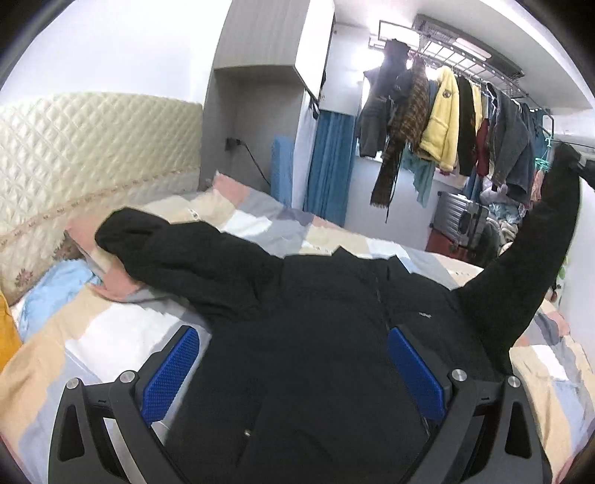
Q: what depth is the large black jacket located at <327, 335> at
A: 13.1 in
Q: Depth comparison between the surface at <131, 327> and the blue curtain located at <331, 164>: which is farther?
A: the blue curtain located at <331, 164>
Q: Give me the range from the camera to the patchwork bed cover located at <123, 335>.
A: 11.3 in
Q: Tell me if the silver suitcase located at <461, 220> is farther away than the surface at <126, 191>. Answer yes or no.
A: yes
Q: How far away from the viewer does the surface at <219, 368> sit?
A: 9.8 in
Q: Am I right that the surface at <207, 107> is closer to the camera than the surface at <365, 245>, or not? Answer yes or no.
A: no
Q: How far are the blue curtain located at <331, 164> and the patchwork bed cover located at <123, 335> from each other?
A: 81.8 in
